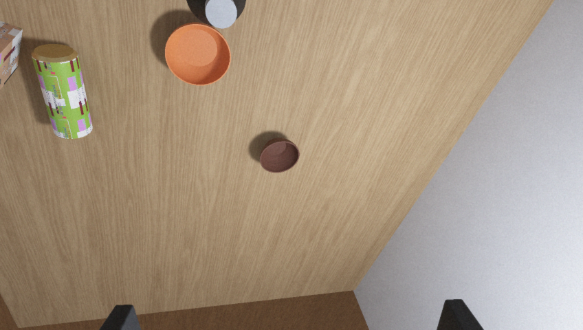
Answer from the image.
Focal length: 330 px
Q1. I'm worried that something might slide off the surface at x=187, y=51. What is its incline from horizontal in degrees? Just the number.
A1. 0

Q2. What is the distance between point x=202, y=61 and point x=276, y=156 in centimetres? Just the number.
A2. 25

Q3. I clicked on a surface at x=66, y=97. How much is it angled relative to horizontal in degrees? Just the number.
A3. 19

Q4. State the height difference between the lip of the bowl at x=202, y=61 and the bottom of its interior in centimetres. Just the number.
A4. 3

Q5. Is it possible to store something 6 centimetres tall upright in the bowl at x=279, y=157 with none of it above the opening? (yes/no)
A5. no

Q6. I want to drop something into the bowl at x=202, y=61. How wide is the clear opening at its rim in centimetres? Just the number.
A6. 9

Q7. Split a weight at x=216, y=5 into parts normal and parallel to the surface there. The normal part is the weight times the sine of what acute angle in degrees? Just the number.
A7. 90

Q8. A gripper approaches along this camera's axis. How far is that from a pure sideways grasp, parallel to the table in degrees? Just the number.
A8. 46

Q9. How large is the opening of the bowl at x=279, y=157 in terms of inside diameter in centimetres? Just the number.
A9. 8

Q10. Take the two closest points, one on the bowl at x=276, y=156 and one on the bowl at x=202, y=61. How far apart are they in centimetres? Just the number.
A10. 16

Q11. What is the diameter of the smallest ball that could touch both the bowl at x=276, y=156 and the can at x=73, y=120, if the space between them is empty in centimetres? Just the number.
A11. 29

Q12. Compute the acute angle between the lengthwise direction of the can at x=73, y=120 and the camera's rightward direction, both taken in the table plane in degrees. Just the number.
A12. 78

